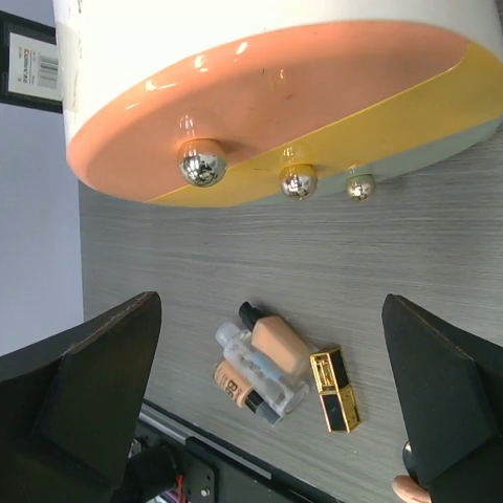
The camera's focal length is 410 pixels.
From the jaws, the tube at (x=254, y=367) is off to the left as seen in the photo.
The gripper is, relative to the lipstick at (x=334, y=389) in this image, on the left.
